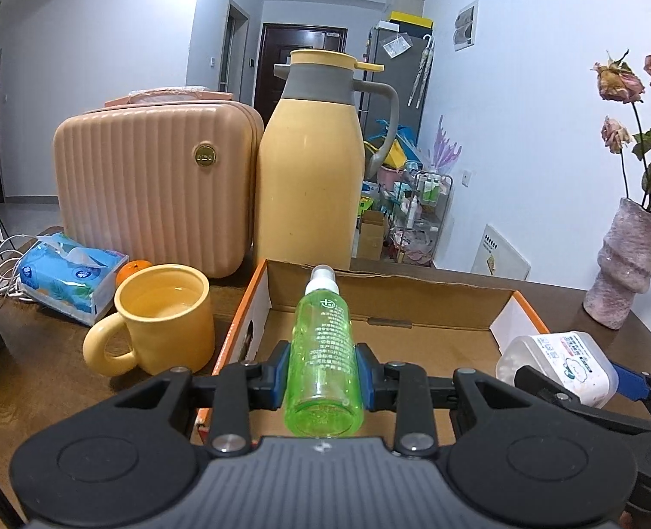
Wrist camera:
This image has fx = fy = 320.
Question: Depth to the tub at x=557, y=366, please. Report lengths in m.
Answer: Approx. 0.149 m

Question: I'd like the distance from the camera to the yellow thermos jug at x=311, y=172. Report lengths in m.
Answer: Approx. 0.359 m

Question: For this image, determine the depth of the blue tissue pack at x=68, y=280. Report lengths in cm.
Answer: Approx. 28.3 cm

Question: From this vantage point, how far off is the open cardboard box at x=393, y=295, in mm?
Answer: Approx. 382 mm

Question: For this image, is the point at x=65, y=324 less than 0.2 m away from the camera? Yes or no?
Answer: No

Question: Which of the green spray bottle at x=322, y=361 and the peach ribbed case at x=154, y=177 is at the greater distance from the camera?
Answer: The peach ribbed case

